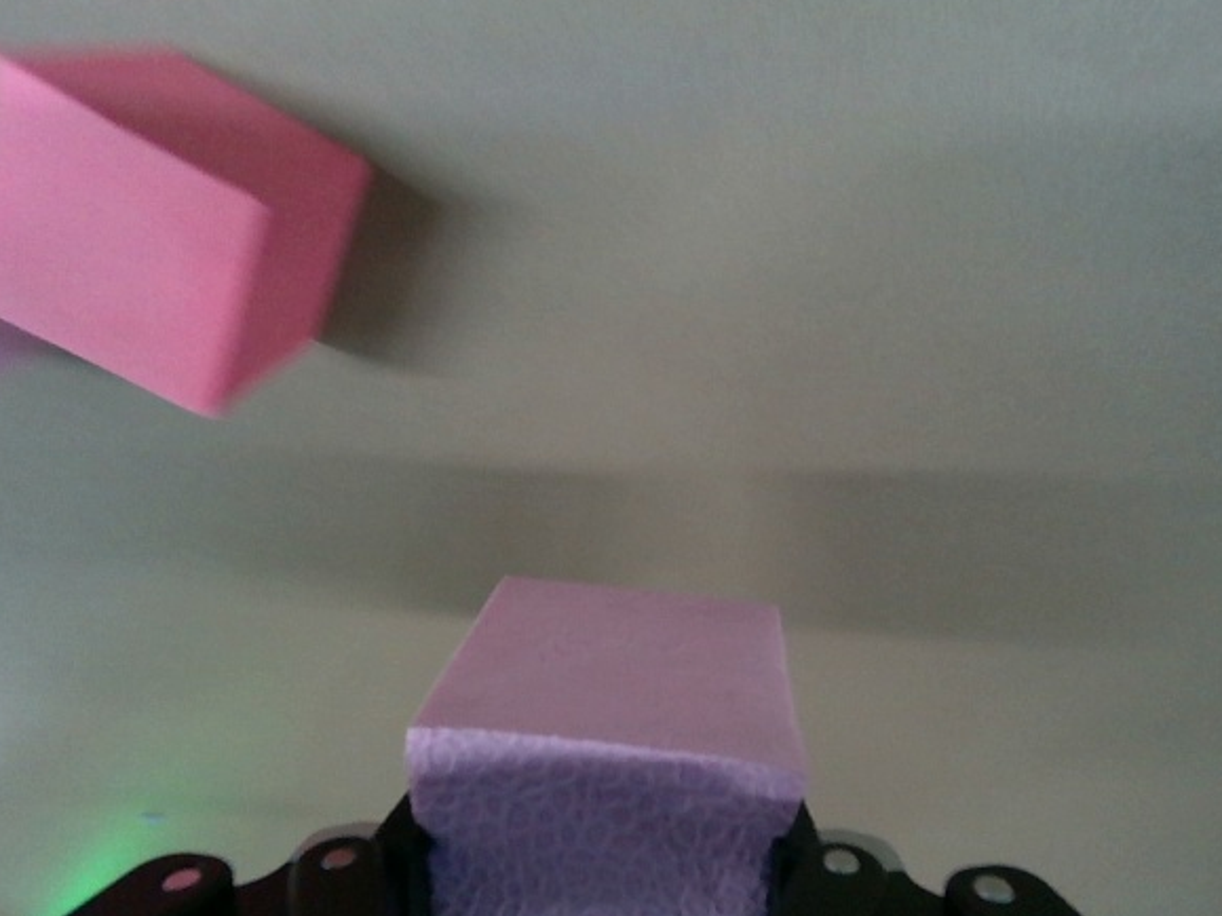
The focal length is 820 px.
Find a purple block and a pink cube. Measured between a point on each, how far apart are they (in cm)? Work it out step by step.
Purple block: at (604, 796), depth ≈ 11.6 cm
Pink cube: at (153, 220), depth ≈ 17.8 cm
Offset in the image plane ≈ 14.7 cm
Depth offset = 17.8 − 11.6 = 6.2 cm
Distance = √(offset in the image plane² + depth offset²) = √(14.7² + 6.2²) = 16.0 cm
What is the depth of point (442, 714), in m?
0.119
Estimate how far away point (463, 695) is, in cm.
12.4
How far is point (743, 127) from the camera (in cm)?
21.3
